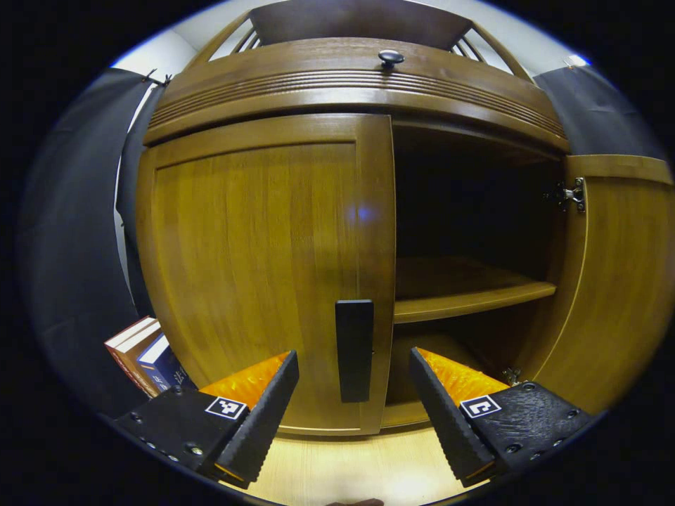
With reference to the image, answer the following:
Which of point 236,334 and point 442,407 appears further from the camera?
point 236,334

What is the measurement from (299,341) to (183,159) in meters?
0.229

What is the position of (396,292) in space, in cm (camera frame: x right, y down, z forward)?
(6.8, 5.2, 24.9)

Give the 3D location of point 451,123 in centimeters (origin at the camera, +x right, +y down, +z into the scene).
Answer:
(10.5, -14.3, 16.2)

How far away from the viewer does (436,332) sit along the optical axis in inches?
21.57

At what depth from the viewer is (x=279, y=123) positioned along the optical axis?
15.6 cm

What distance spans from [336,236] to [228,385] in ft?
0.471

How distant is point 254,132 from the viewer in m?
0.156

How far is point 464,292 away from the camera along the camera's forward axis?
22.6 centimetres

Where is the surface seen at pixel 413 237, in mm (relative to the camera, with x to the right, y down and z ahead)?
(167, -39, 478)

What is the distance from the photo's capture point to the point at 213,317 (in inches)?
7.69

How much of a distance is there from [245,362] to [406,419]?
0.952ft

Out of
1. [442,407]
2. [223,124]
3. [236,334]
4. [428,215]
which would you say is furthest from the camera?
[428,215]

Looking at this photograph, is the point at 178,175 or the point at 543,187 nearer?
the point at 178,175

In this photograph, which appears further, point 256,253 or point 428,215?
point 428,215

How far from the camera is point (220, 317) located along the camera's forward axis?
196mm

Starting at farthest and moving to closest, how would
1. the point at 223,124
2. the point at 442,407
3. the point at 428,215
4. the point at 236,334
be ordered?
the point at 428,215 > the point at 236,334 > the point at 223,124 > the point at 442,407

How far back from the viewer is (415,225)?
1.545ft

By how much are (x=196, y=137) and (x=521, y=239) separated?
45.7cm

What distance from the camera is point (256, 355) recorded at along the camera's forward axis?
0.685 ft

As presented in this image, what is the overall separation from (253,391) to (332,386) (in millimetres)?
176

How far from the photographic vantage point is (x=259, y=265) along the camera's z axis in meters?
0.185

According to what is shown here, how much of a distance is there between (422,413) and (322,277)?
1.129 ft
